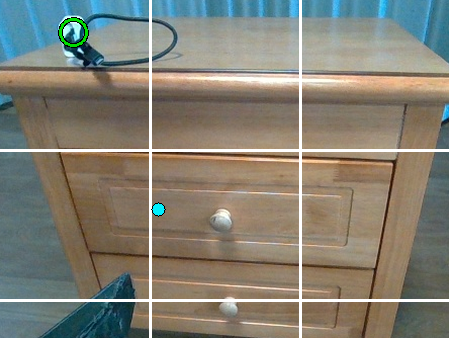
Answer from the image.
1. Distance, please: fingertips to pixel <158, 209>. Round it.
0.41m
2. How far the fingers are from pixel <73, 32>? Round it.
0.41m
